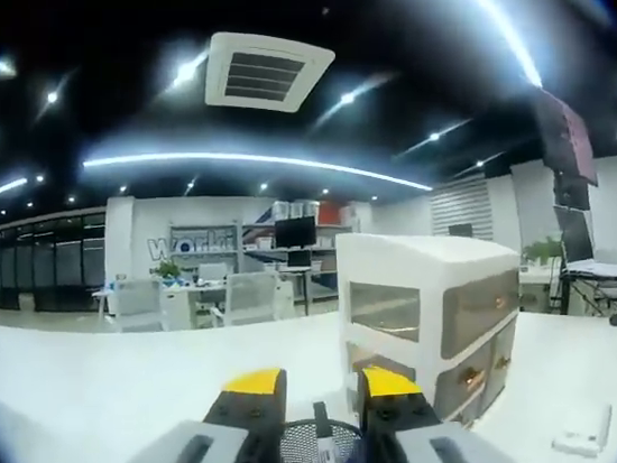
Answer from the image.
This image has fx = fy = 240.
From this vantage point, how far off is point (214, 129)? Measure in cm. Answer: about 283.4 centimetres
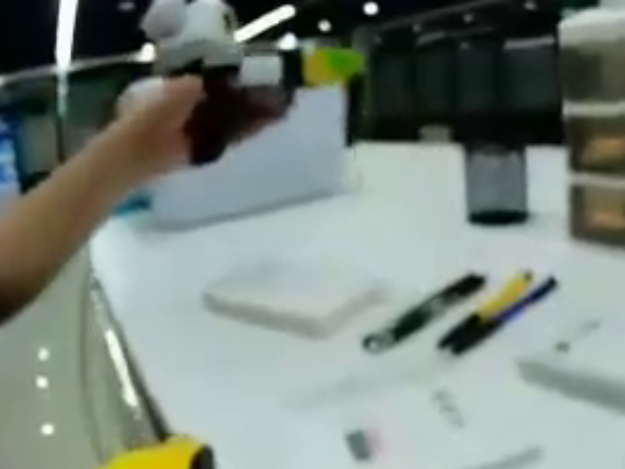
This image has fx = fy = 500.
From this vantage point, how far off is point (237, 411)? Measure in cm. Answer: about 27.9 centimetres
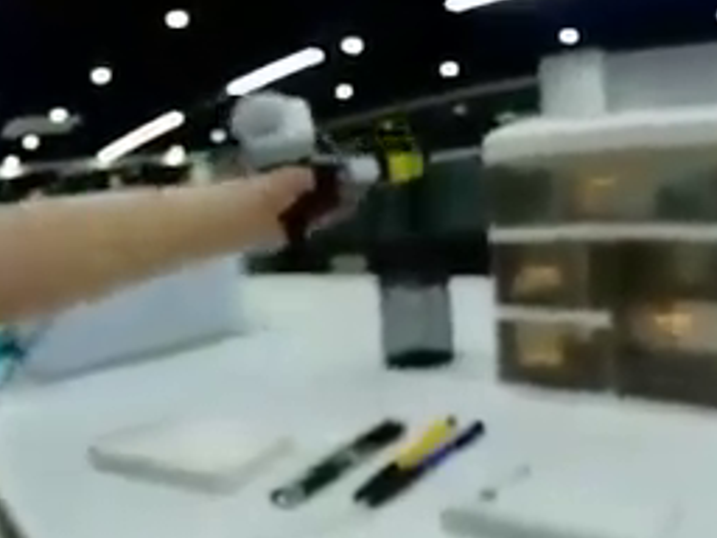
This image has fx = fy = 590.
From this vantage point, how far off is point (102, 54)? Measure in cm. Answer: about 474.3 centimetres
